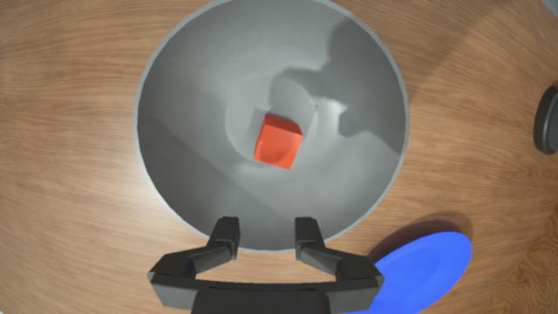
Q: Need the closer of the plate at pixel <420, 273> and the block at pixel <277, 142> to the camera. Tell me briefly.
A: The block is nearer the lens.
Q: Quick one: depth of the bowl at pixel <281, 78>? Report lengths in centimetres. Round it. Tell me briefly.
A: Depth: 16 cm.
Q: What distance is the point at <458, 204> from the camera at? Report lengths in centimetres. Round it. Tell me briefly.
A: Somewhere near 22 cm.
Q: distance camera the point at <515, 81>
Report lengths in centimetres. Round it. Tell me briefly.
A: 17 cm from the camera.
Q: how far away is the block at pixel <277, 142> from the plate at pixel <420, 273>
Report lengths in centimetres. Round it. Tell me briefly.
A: Roughly 27 cm.
